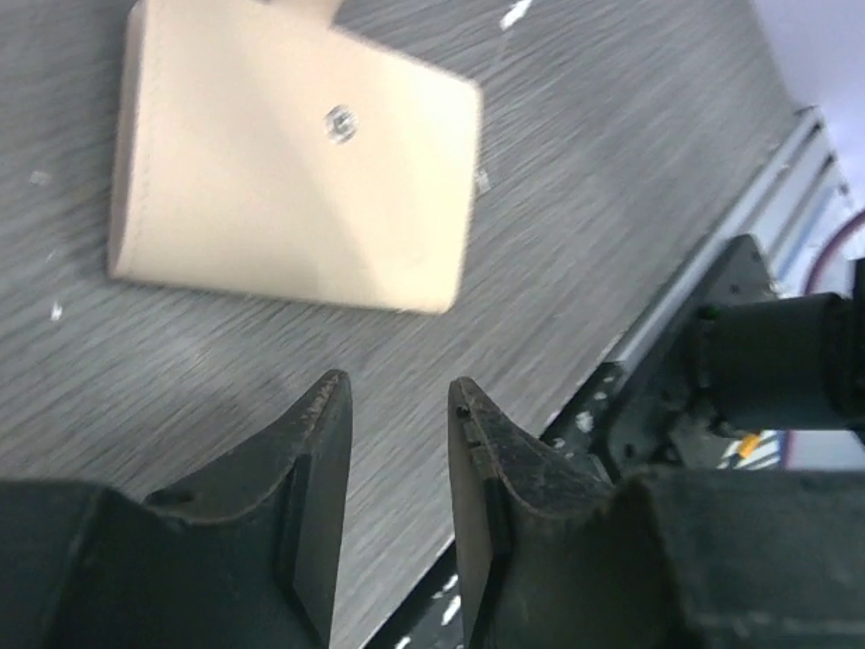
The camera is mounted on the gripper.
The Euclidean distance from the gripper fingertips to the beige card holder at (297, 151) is 7 centimetres.
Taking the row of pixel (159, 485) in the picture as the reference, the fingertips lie above it.
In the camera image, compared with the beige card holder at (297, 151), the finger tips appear lower.
